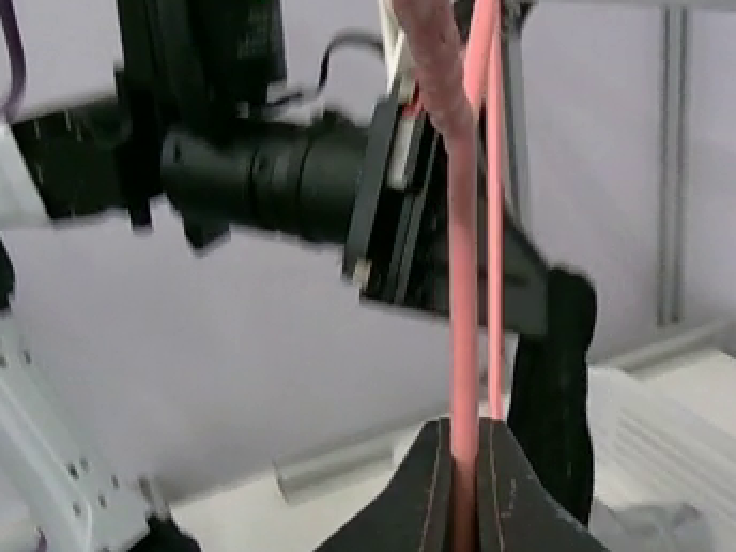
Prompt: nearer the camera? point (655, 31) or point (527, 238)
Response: Point (527, 238).

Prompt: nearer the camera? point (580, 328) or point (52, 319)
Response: Point (580, 328).

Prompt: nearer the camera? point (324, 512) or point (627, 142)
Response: Point (324, 512).

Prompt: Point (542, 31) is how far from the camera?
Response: 97 centimetres.

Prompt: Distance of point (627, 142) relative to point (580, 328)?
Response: 79 centimetres.

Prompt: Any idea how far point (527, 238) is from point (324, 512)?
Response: 59 centimetres.

